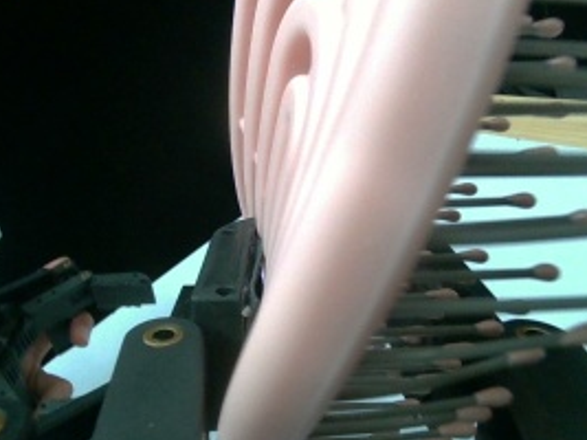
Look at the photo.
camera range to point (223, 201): 120 centimeters.
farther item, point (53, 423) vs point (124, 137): Point (124, 137).
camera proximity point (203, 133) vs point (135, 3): Point (135, 3).
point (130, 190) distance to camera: 105 centimeters.
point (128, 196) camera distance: 105 centimeters.
